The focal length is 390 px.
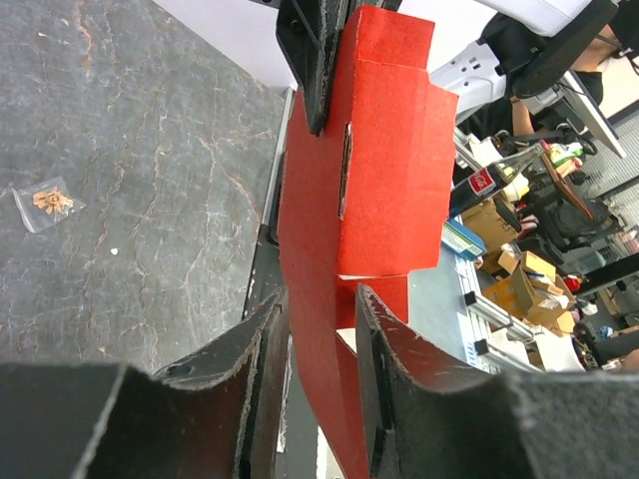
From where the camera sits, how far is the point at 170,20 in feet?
2.086

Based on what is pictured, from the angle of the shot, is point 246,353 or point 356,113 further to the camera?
point 356,113

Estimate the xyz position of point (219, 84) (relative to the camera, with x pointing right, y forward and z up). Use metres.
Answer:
(-0.175, 0.638, 0.256)

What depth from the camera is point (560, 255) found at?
11.804ft

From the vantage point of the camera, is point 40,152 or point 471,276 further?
point 471,276

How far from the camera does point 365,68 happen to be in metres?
0.145

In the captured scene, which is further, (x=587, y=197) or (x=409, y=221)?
(x=587, y=197)

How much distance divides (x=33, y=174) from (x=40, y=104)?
9.3 cm

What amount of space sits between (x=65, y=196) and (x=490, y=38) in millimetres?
494

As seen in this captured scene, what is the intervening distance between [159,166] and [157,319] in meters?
0.196

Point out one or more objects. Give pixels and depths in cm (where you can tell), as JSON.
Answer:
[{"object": "small clear packet", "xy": [47, 200]}, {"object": "red sheet", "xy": [389, 161], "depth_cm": 14.8}]

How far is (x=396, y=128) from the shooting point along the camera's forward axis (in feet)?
0.484

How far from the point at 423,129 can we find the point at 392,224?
0.039 metres

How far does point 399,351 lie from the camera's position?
82 mm

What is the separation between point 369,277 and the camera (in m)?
0.150

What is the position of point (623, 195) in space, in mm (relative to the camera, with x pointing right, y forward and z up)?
(2893, 3763, 440)

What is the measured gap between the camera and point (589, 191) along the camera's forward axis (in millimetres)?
3968

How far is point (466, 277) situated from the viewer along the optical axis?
0.903 metres
